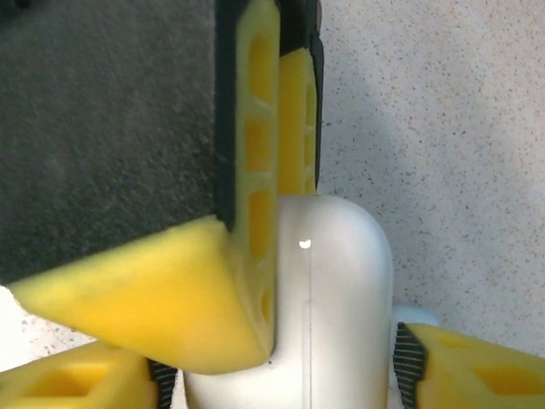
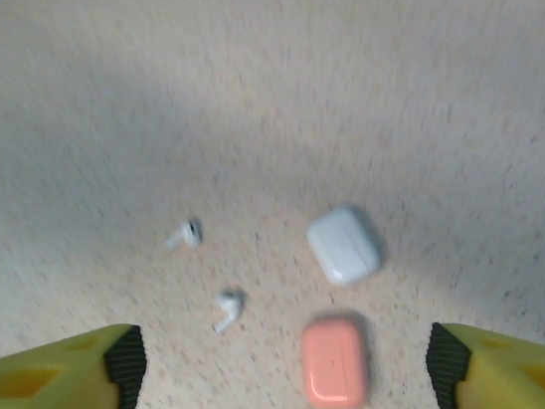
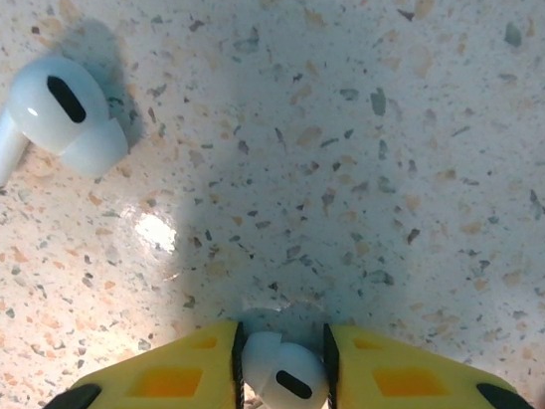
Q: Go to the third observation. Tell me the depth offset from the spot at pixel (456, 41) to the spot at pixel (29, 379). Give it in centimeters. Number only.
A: 3.2
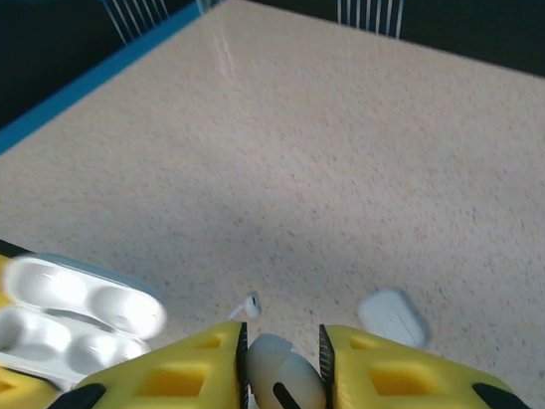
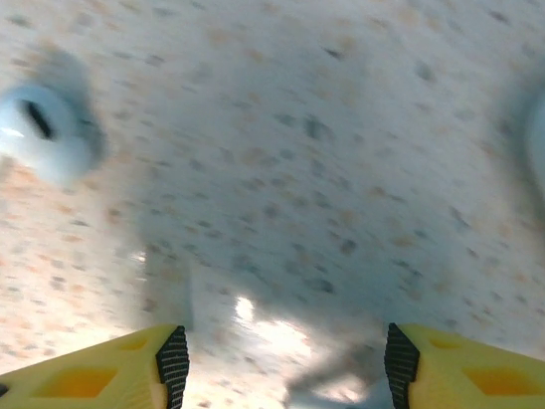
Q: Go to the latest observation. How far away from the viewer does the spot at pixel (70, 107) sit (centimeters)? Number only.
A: 8.8
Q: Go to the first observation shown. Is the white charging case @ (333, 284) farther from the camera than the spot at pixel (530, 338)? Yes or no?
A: no
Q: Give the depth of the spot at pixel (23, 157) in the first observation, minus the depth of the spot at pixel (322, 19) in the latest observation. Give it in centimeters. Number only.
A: -2.9
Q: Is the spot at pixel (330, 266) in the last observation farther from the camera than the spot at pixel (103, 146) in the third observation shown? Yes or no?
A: yes
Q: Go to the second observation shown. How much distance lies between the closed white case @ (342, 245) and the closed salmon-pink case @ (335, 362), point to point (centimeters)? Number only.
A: 8.3
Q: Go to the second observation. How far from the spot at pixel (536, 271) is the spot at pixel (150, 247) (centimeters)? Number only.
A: 31.0
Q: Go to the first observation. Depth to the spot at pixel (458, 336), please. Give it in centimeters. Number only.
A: 8.0
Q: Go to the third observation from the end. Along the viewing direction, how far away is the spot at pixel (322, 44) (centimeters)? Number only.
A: 7.1
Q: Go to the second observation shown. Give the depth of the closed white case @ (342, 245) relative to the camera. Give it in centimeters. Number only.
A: 29.4
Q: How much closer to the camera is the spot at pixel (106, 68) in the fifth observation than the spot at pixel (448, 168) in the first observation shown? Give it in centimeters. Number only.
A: 27.8
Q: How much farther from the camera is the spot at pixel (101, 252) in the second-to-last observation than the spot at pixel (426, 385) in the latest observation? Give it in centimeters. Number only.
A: 38.4
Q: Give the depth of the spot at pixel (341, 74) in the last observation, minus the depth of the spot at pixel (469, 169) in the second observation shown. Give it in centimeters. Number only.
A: -23.7
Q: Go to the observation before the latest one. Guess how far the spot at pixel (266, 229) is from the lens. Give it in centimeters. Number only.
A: 43.6
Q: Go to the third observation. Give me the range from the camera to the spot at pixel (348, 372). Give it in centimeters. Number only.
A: 6.7
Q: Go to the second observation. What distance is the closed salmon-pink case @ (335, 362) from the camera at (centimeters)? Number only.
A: 26.5
